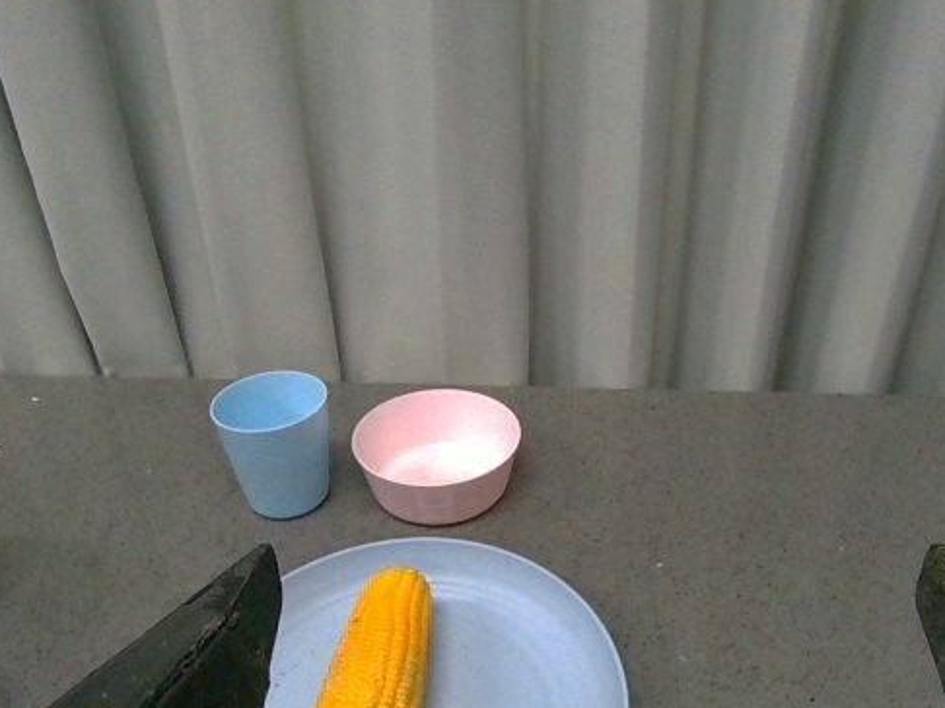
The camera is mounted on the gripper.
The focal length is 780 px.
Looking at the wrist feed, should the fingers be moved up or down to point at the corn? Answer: down
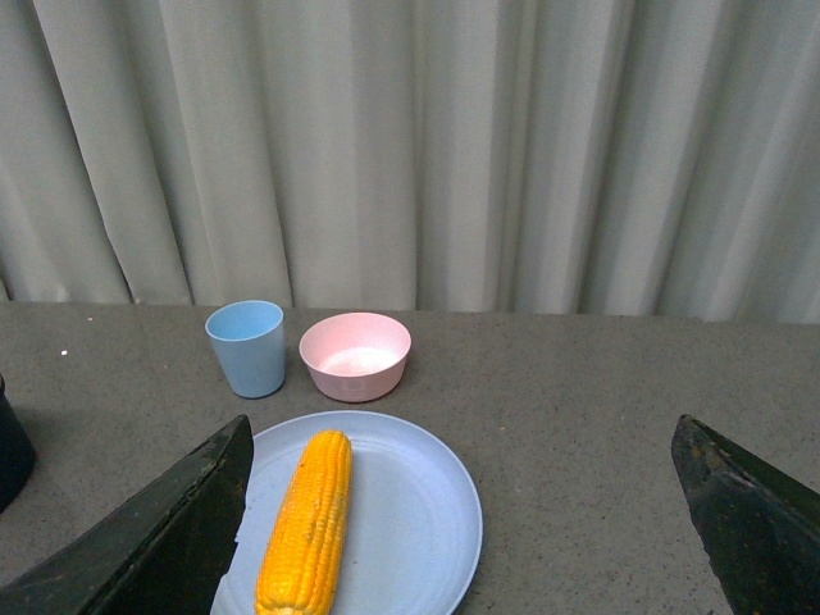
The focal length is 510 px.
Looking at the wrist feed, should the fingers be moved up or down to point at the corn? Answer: down
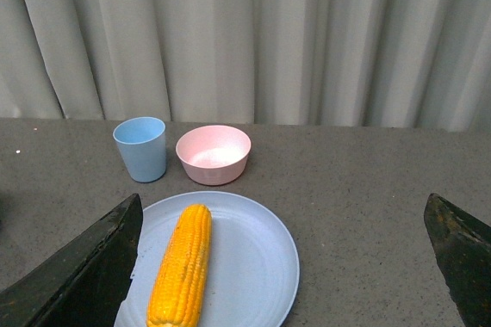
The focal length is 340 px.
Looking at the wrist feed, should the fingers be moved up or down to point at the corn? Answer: down
